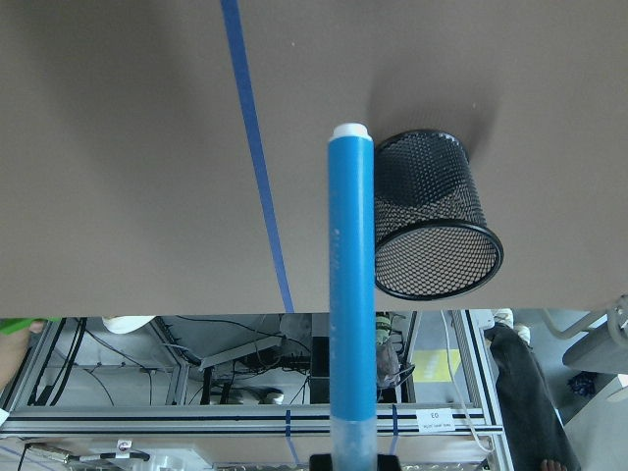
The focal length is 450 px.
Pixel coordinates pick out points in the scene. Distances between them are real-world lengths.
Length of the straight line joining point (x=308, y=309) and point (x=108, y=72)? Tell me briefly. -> Estimated: 336 millimetres.
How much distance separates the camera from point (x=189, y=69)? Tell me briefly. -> 298 millimetres from the camera.
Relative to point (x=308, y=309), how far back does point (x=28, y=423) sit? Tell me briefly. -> Around 545 millimetres deeper.
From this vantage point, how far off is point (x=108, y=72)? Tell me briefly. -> Its depth is about 299 millimetres.
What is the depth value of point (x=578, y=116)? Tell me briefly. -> Close to 323 millimetres.
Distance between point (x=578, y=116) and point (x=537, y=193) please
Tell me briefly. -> ~81 millimetres
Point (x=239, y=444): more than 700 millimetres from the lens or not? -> yes
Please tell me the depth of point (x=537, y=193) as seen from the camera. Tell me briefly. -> The depth is 386 millimetres.
